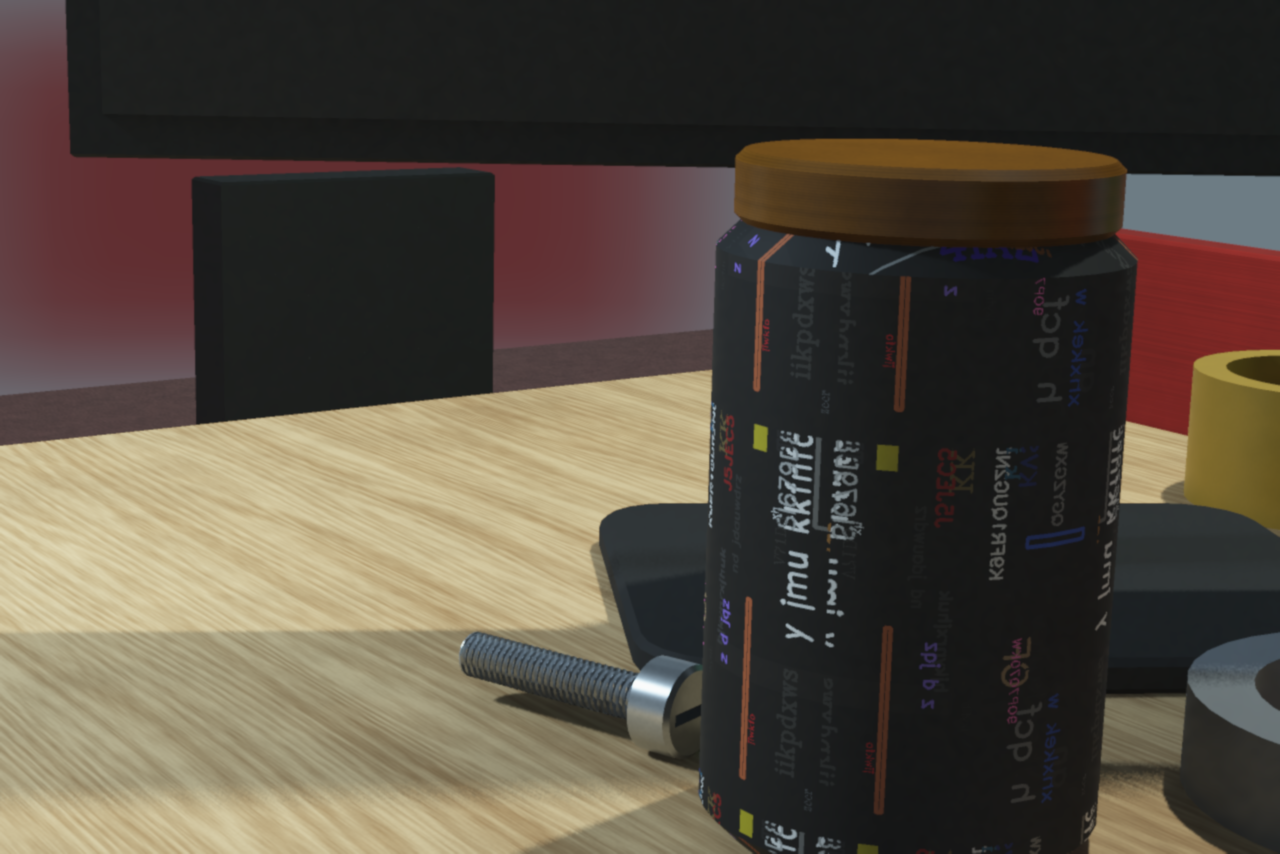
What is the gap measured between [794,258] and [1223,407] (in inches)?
14.75

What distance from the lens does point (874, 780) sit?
0.42 m

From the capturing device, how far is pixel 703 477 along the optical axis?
783 mm

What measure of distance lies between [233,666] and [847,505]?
0.21 metres

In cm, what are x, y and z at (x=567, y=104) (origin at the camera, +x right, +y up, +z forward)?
(-2.0, 9.0, 58.5)

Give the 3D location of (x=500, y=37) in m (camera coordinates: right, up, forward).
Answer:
(-0.038, 0.107, 0.580)

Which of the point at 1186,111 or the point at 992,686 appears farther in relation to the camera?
the point at 1186,111

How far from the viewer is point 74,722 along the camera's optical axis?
513mm

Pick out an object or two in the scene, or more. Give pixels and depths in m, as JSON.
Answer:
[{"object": "jar", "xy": [914, 496], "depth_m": 0.405}]

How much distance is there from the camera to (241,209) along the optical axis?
107.91 inches

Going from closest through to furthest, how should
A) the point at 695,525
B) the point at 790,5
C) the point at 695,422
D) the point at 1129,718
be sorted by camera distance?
the point at 1129,718 < the point at 790,5 < the point at 695,525 < the point at 695,422

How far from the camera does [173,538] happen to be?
0.68 m

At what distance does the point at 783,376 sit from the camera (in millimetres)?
413

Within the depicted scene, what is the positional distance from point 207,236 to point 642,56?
2262 mm

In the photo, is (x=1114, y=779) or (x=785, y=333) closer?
(x=785, y=333)

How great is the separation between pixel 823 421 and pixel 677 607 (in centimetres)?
18.6

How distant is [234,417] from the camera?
9.153 ft

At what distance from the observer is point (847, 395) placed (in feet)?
1.33
